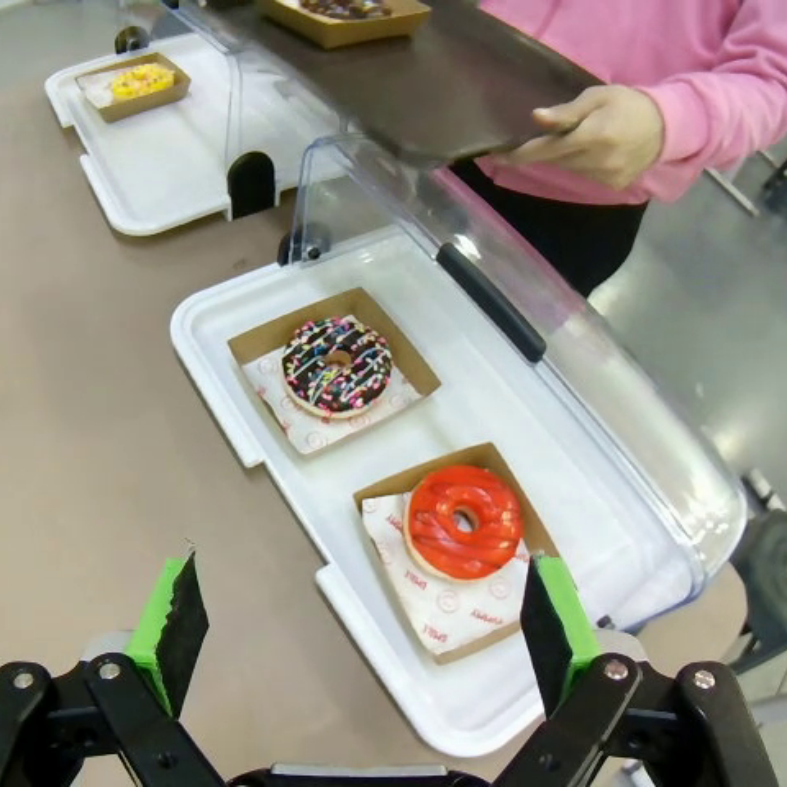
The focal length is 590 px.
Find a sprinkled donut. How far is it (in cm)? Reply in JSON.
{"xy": [336, 359], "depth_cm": 49.9}
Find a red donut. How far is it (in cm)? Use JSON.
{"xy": [468, 548], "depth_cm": 42.7}
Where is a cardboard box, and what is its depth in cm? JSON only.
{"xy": [486, 458], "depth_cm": 47.4}
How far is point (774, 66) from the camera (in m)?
0.404
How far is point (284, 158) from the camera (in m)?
0.676
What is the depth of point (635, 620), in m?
0.421
